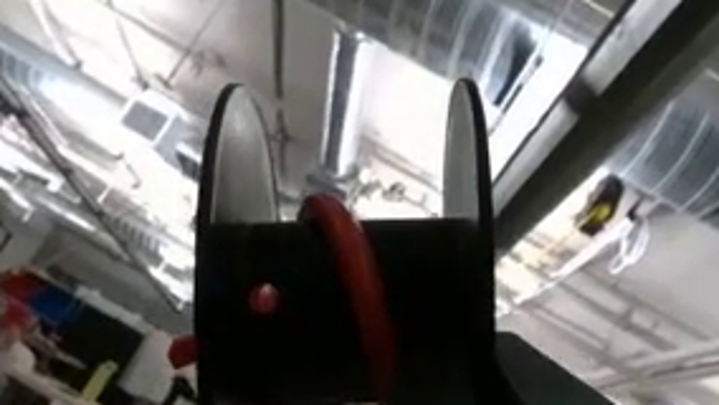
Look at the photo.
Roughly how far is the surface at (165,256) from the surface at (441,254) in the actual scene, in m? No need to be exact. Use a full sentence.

Going straight from the surface at (165,256) to the surface at (441,254) covers 5.9 m.

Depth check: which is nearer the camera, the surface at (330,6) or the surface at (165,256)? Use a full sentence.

Of the surface at (330,6) and the surface at (165,256), nearest the camera position is the surface at (330,6).

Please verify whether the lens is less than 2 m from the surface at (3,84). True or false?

False

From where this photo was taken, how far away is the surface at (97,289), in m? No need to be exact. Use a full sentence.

The scene depth at the surface at (97,289) is 5.7 m.

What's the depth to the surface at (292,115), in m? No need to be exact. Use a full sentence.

The photo places the surface at (292,115) at a depth of 5.1 m.

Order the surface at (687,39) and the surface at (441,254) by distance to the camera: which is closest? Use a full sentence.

Of the surface at (687,39) and the surface at (441,254), the lower depth value goes to the surface at (441,254).

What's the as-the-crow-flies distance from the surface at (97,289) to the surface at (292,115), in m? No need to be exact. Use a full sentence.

The straight-line distance between the surface at (97,289) and the surface at (292,115) is 1.9 m.

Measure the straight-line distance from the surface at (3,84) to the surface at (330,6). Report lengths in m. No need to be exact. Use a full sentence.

Measured in 3D, the distance from the surface at (3,84) to the surface at (330,6) is 3.6 m.

